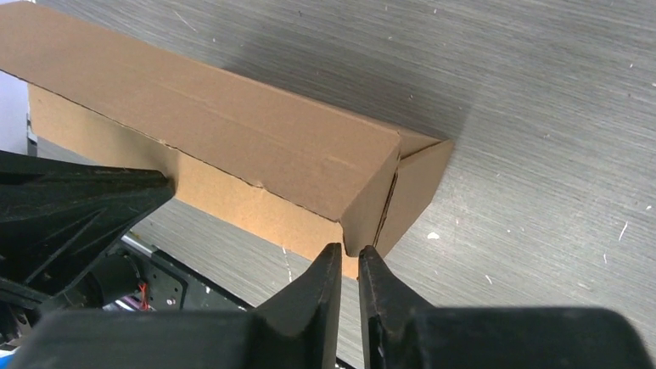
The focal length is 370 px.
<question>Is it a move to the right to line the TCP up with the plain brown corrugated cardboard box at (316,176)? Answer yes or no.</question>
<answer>No.</answer>
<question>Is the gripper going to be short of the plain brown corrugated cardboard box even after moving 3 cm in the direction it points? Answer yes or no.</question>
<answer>No.</answer>
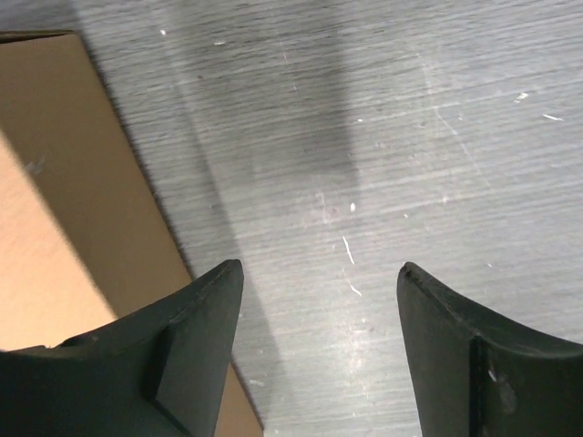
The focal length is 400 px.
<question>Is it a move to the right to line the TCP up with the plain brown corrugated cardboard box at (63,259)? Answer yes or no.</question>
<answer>No.</answer>
